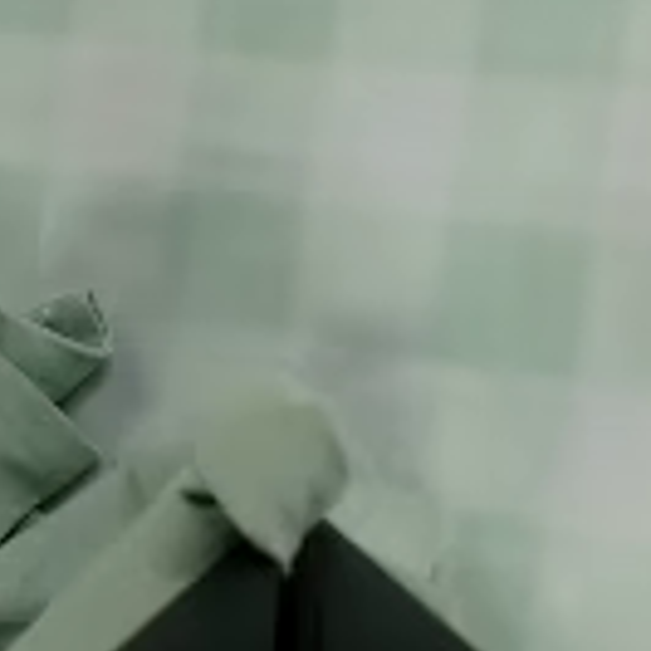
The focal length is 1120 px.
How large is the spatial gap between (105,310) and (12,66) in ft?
0.26

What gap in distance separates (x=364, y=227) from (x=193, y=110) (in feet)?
0.20

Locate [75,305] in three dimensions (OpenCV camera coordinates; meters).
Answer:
(-0.073, -0.006, 0.324)

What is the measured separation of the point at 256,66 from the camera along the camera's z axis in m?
0.32

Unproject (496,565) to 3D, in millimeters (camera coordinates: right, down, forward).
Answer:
(47, 66, 310)

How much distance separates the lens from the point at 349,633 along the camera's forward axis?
14.4cm

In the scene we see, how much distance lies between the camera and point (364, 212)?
1.038 feet

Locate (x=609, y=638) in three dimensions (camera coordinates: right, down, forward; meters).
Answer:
(0.076, 0.084, 0.305)

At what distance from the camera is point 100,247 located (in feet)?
1.08

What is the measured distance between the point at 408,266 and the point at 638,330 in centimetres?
6.4

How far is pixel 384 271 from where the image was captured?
0.32 meters

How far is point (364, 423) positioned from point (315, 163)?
2.95 inches

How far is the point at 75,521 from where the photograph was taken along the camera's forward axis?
0.997ft

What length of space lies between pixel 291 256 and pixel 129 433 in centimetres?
7.1

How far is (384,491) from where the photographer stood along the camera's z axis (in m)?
0.31

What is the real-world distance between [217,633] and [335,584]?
0.92 inches

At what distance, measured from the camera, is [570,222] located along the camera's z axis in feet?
1.00

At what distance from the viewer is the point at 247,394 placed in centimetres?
32.2
